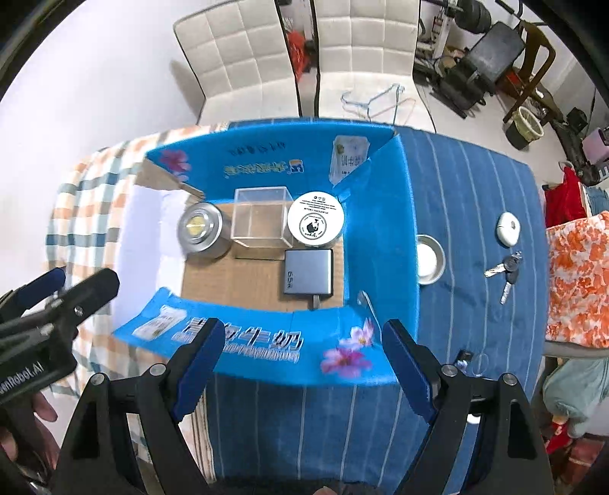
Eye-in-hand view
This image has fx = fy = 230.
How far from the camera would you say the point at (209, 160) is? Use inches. Roughly 10.4 inches from the viewpoint.
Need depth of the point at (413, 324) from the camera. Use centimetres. Looks like 17.5 centimetres.
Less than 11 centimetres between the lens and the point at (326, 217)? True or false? false
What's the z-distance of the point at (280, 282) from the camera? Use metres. It's roughly 0.304 metres from the lens.
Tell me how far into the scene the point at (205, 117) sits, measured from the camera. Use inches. Looks like 30.1 inches.
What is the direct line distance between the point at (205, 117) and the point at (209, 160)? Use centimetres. approx 72.1 centimetres
